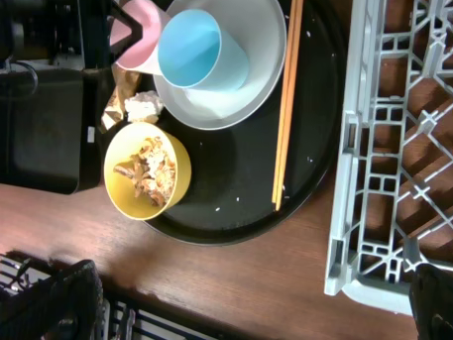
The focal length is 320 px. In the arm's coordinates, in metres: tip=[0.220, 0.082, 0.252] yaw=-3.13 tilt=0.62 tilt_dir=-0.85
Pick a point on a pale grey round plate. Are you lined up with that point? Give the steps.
Pale grey round plate: at (241, 4)
Where the gripper would land, going straight down: (341, 213)
Error right in the image: about -0.133 m
Error up in the image: about 0.233 m
Image right, in the arm's axes = (cos(yaw), sin(yaw)) = (cos(-3.13), sin(-3.13)) = (-1.000, -0.012)
Image up, in the arm's axes = (-sin(yaw), cos(yaw)) = (0.012, -1.000)
Move = error right * image right + error up * image up = -0.133 * (-1.000, -0.012) + 0.233 * (0.012, -1.000) = (0.136, -0.231) m
New position = tip + move = (0.220, 0.082) + (0.136, -0.231) = (0.356, -0.149) m
Distance to move = sqrt(0.136^2 + (-0.231)^2) = 0.268 m
Lined up (within 0.02 m)? 0.268 >= 0.02, so no
